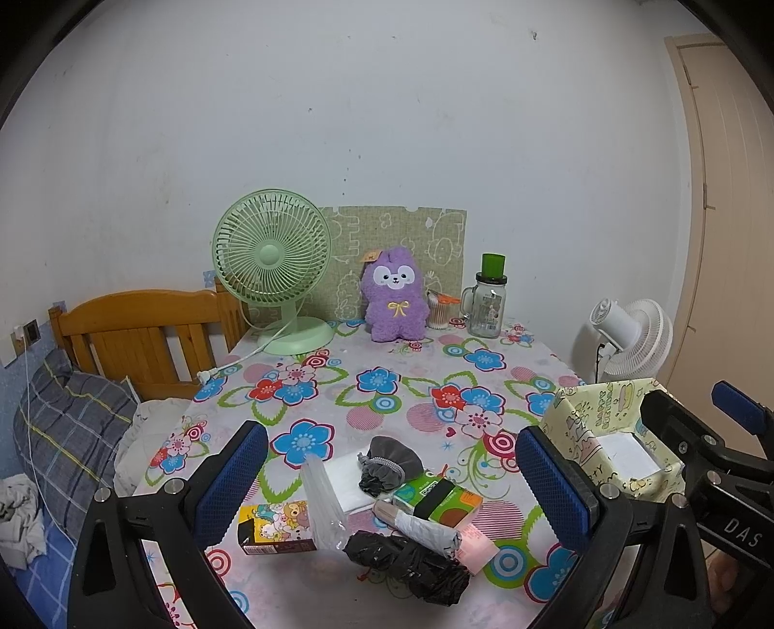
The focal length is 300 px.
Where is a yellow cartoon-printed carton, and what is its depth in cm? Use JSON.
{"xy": [592, 402], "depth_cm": 30.0}
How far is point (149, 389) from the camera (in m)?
0.734
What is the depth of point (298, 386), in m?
0.480
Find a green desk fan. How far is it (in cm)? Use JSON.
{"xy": [272, 239], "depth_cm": 45.2}
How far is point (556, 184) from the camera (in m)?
0.655
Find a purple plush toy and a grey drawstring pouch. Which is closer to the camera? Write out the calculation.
Purple plush toy: at (391, 285), depth ≈ 63.4 cm
Grey drawstring pouch: at (391, 464), depth ≈ 26.8 cm
Compare the depths: 26.8 < 63.4
Answer: grey drawstring pouch
